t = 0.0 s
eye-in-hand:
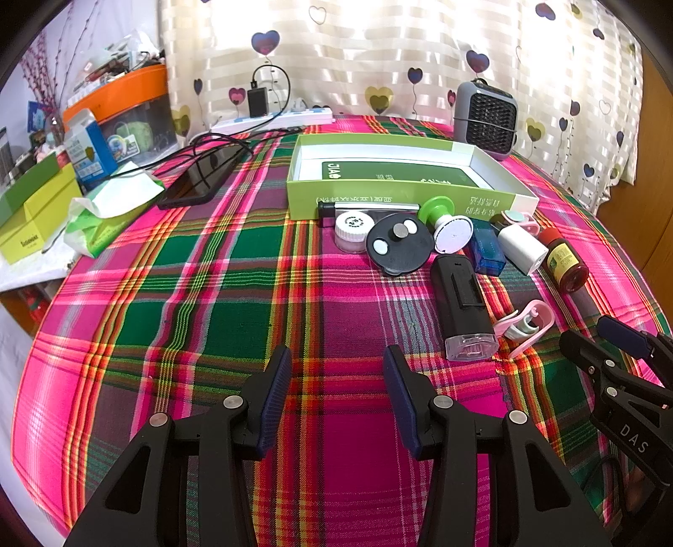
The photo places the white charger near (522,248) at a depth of 0.16 m.
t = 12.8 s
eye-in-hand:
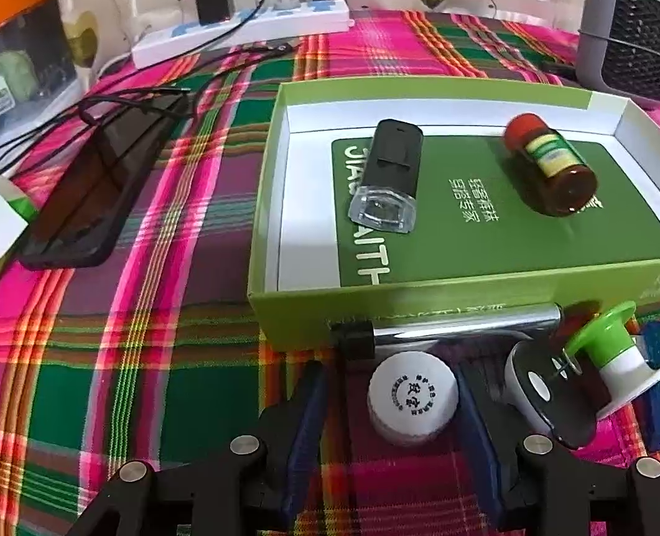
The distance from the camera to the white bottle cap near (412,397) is 0.10 m.
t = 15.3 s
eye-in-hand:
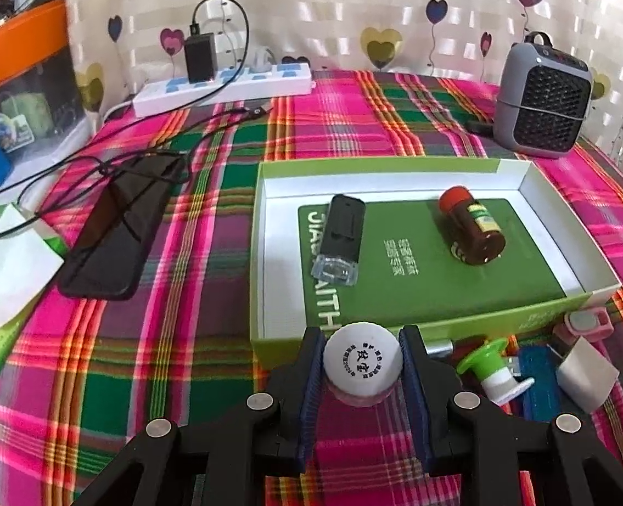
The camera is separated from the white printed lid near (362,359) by 0.10 m.
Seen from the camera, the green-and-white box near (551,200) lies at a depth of 0.23 m.
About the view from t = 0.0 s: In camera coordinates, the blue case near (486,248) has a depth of 0.16 m.
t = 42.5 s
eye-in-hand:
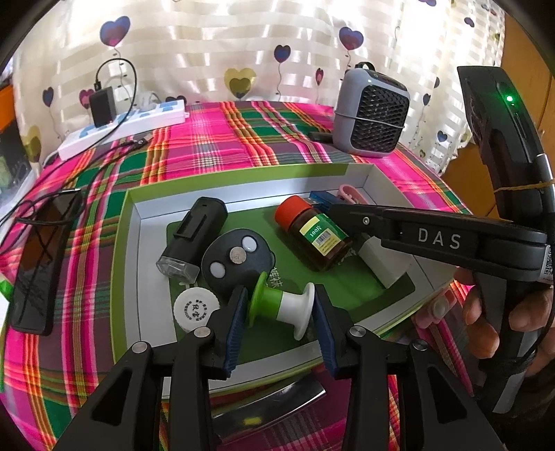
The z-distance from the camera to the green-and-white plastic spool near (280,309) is 0.11 m.
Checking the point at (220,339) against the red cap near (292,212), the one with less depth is the point at (220,339).
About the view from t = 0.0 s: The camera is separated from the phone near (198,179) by 0.26 m.
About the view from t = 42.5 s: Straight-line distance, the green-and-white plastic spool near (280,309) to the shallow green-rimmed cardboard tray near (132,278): 0.10 m.
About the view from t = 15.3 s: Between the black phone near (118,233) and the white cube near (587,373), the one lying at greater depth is the black phone.
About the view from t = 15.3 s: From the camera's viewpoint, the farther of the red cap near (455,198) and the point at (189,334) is the red cap near (455,198).
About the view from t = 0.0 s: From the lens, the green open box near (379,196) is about 0.19 m away.
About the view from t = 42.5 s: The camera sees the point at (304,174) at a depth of 0.19 m.
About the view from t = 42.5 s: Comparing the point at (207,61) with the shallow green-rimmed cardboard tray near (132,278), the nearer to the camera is the shallow green-rimmed cardboard tray near (132,278).
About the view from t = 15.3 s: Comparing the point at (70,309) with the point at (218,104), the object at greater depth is the point at (218,104).
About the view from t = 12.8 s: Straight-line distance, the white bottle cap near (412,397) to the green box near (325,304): 0.04 m.
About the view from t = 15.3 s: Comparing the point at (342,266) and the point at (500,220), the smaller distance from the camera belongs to the point at (342,266).
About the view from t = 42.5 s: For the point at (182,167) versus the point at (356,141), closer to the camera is the point at (182,167).
